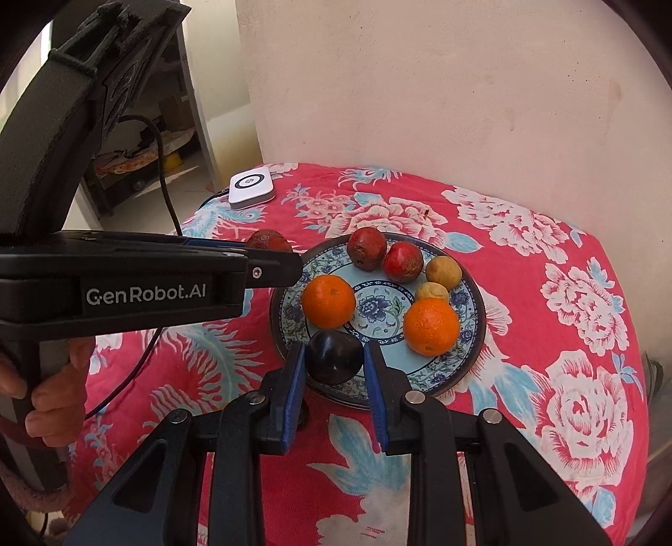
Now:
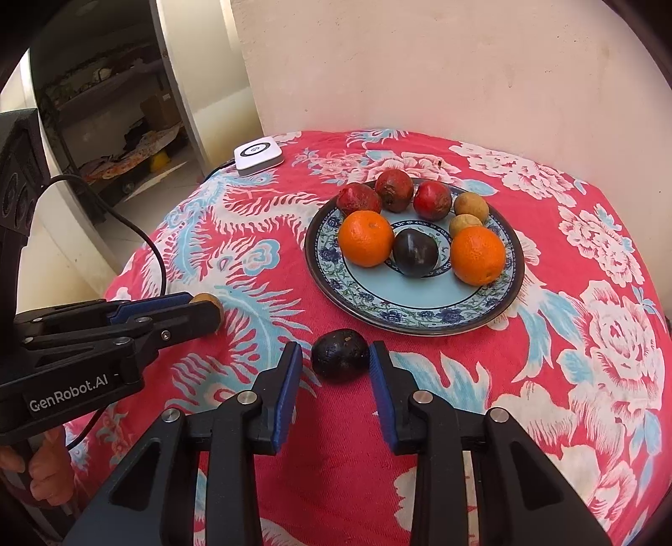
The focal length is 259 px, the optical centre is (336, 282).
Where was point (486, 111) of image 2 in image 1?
[484, 155]
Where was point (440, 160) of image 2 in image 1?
[427, 208]
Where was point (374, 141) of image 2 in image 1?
[366, 181]
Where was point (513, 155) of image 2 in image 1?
[508, 202]
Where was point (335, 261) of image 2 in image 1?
[297, 320]
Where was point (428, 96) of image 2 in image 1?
[425, 137]
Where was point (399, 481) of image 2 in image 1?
[320, 523]
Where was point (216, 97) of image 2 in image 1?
[230, 107]
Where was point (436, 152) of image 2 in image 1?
[425, 199]
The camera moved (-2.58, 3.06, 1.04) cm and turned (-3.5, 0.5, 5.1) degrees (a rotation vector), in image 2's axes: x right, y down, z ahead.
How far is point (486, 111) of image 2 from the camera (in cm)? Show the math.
Same point in image 1: (484, 155)
Lens distortion: too large to triangulate
Estimated depth ≈ 23.5 cm
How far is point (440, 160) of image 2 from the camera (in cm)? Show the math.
Same point in image 1: (427, 208)
Lens distortion: too large to triangulate
Estimated depth ≈ 24.9 cm
